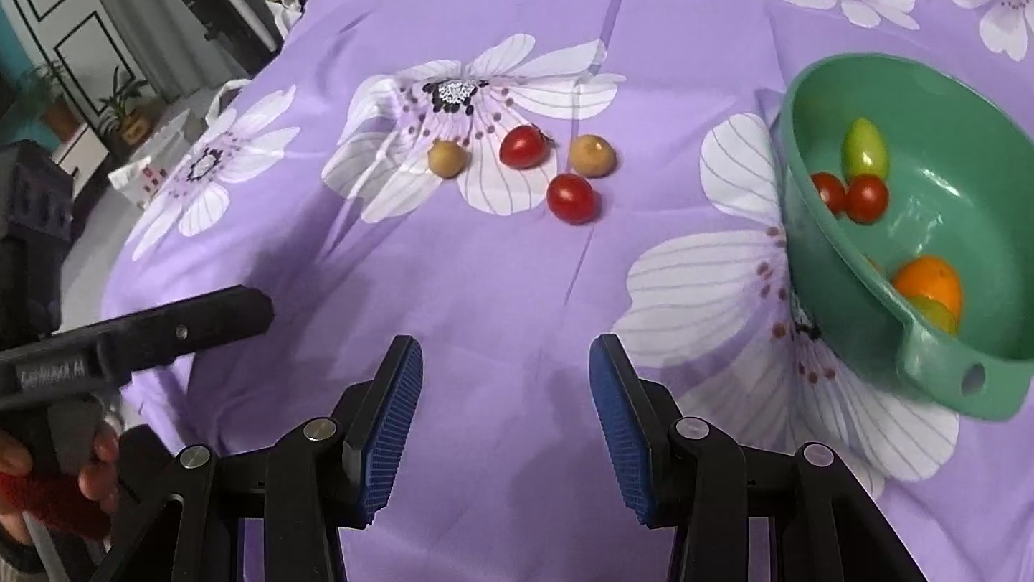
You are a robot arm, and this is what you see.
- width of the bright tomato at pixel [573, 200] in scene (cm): 2.7
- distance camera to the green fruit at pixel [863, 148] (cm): 20.1
